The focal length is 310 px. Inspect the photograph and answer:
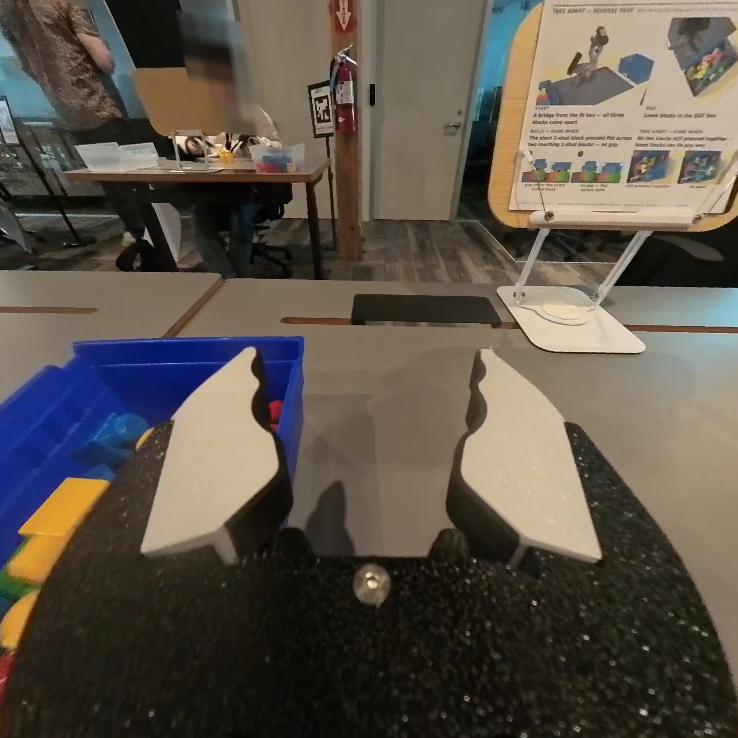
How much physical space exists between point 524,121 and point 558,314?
0.285 meters

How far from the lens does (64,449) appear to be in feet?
0.859

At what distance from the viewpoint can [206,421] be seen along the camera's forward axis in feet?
0.282

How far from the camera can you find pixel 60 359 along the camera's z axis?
0.424 meters

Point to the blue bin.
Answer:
[295, 399]

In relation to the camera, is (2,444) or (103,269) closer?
(2,444)

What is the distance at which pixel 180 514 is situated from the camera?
6.3 cm

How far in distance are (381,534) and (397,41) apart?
157.97 inches

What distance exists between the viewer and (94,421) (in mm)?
292

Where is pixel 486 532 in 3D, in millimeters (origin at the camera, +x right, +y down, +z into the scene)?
(26, 36, 67)

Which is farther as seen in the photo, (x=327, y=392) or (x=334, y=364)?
(x=334, y=364)

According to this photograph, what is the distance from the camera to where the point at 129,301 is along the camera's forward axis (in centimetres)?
54.7

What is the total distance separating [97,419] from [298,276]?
7.441 ft

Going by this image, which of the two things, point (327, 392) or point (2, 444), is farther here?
point (327, 392)

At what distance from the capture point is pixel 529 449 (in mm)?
79

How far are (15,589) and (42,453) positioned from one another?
0.325 ft

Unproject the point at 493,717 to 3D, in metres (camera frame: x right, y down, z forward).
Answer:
(0.015, 0.043, 0.038)

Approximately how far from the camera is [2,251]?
2.721 metres
